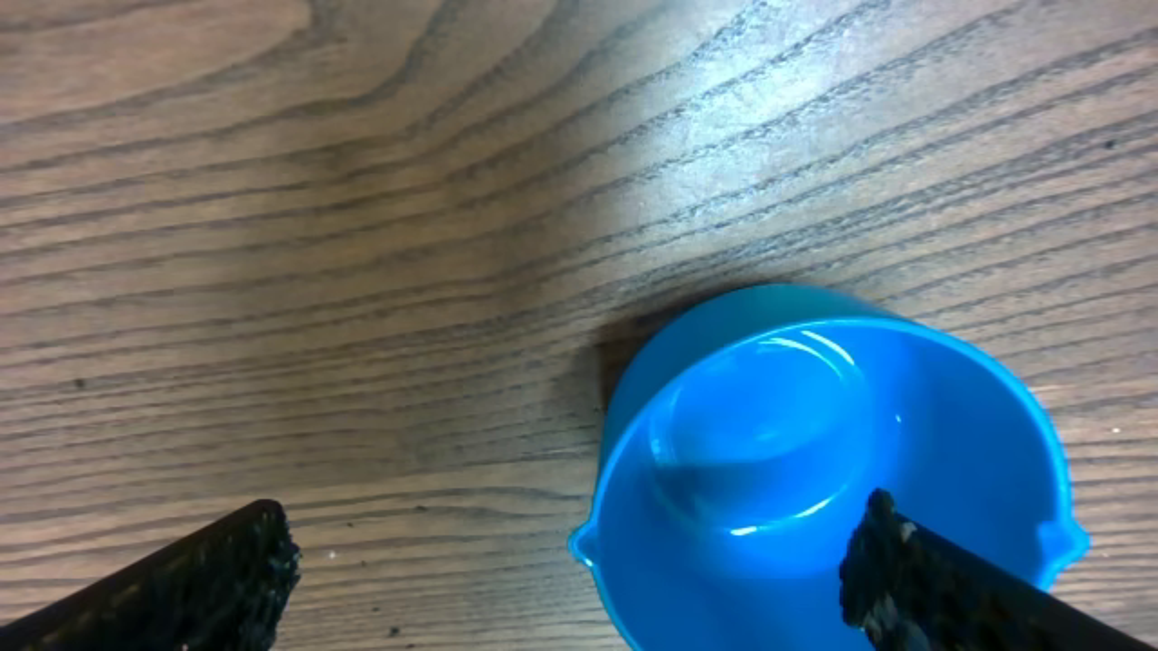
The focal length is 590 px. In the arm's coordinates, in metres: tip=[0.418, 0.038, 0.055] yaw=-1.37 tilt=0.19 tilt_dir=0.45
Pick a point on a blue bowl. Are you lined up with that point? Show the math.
Blue bowl: at (798, 400)
Going straight down, the gripper lands at: (580, 469)
Error right in the image ~ 0.053 m
Error up in the image ~ 0.000 m
Image right, in the arm's axes = (cos(yaw), sin(yaw)) = (cos(-1.37), sin(-1.37)) = (0.199, -0.980)
Image up, in the arm's axes = (-sin(yaw), cos(yaw)) = (0.980, 0.199)
Move = error right * image right + error up * image up = 0.053 * (0.199, -0.980) + 0.000 * (0.980, 0.199) = (0.011, -0.052) m
New position = tip + move = (0.418, 0.038) + (0.011, -0.052) = (0.429, -0.014) m
Distance to move = sqrt(0.011**2 + (-0.052)**2) = 0.053 m
Lined up (within 0.02 m)? 0.053 >= 0.02, so no
